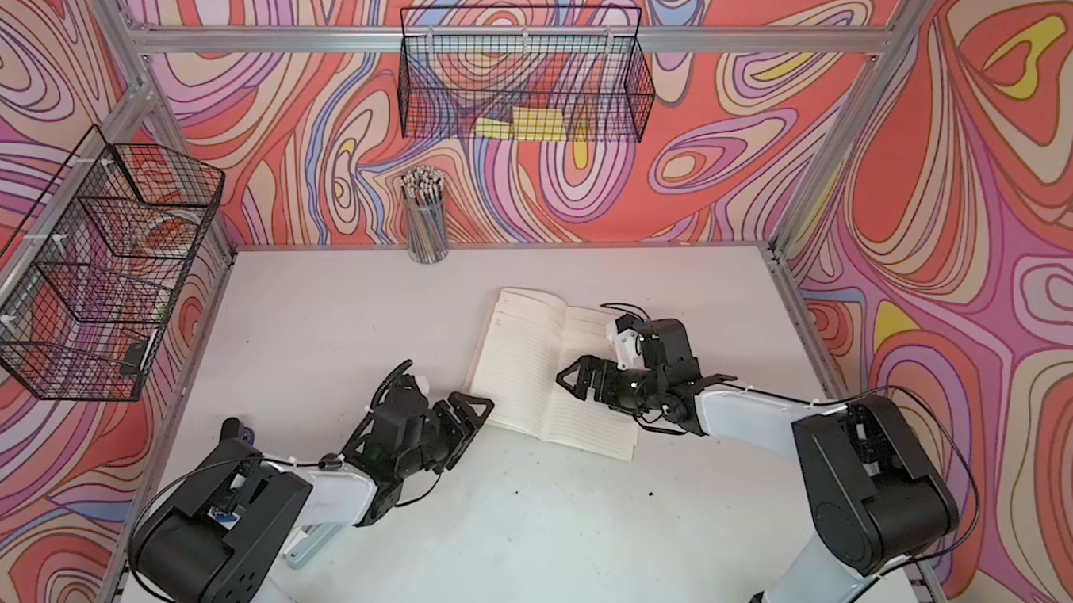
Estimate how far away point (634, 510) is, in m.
0.883
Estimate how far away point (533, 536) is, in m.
0.855
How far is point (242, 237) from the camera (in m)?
1.235
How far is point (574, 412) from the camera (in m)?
0.954
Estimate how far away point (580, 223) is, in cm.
122.7
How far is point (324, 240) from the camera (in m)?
1.252
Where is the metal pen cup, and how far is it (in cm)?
(424, 199), 107.7 cm
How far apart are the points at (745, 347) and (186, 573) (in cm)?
96.2
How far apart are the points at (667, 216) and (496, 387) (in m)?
0.551
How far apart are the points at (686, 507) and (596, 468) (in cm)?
14.2
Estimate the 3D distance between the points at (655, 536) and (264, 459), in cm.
60.8
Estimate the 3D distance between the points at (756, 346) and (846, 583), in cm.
59.5
